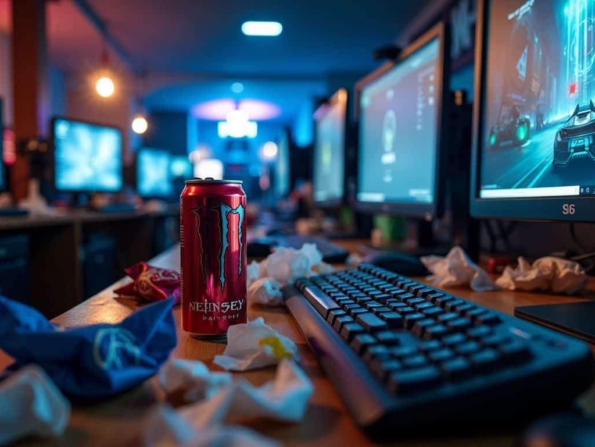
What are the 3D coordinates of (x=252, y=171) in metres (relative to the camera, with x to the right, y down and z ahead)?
(-1.38, -1.59, 13.72)

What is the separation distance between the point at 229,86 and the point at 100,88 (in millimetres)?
3603

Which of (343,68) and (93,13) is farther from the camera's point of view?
(343,68)

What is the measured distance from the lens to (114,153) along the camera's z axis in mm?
3120

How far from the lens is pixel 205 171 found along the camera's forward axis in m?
11.5

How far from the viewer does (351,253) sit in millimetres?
1263

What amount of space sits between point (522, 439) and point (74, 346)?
12.4 inches

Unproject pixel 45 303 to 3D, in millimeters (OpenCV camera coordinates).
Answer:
(-1332, 421, 2358)

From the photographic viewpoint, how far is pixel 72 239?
2247 millimetres

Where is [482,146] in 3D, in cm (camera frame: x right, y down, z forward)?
(34, -14, 82)

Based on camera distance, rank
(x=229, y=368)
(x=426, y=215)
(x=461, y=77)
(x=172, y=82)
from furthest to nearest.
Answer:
1. (x=172, y=82)
2. (x=461, y=77)
3. (x=426, y=215)
4. (x=229, y=368)

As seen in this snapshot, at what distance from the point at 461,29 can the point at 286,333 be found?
4.31 metres

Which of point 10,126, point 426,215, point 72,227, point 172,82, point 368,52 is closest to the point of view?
point 426,215

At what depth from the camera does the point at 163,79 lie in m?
7.37

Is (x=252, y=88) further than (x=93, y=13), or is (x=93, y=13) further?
(x=252, y=88)

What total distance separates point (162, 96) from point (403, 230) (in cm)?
815

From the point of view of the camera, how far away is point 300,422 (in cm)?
31

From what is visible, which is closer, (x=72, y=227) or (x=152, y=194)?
(x=72, y=227)

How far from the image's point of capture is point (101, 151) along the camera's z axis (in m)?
2.97

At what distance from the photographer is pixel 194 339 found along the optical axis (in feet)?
1.67

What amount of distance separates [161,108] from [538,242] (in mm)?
9958

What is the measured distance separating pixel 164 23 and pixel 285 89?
327 centimetres

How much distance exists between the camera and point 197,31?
545 centimetres
